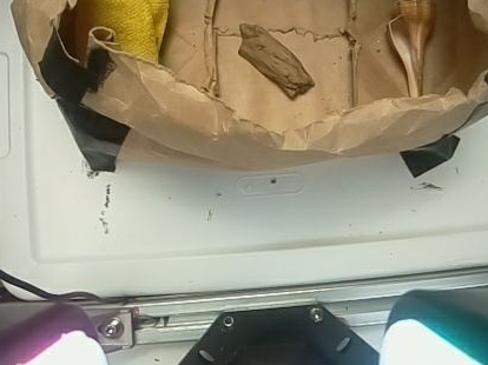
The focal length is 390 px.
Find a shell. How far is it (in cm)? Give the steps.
Location: (408, 37)
Edges: (389, 34), (427, 40)
Apparent span = √((427 - 389)² + (40 - 34)²) = 38 px
Real span ≈ 2.8 cm
Depth = focal length × real span / apparent span = 390 × 2.8 / 38 = 28.7 cm
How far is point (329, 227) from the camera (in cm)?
29.0
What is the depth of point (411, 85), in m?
0.285
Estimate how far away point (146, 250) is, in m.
0.287
